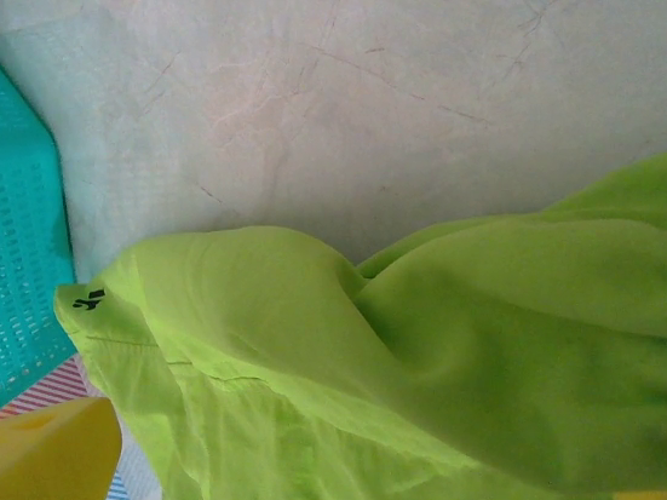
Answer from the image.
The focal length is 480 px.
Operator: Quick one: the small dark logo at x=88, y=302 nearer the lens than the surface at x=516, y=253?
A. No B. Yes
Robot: A.
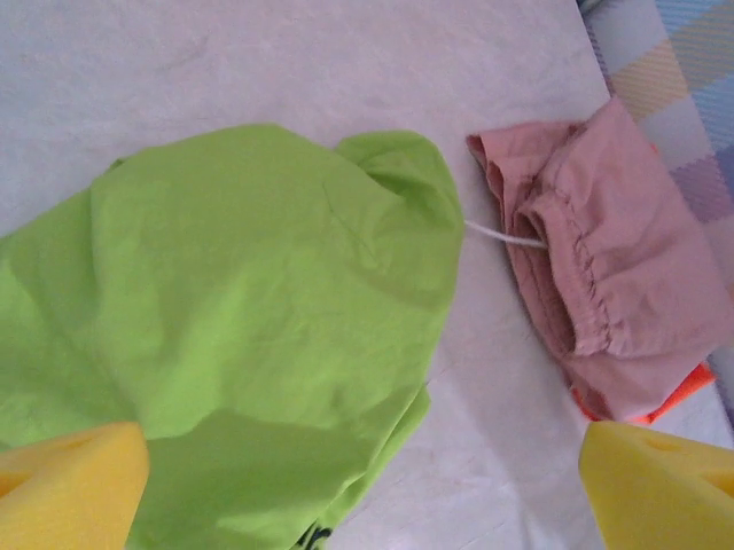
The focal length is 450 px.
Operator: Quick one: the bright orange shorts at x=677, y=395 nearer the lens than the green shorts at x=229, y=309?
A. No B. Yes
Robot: A.
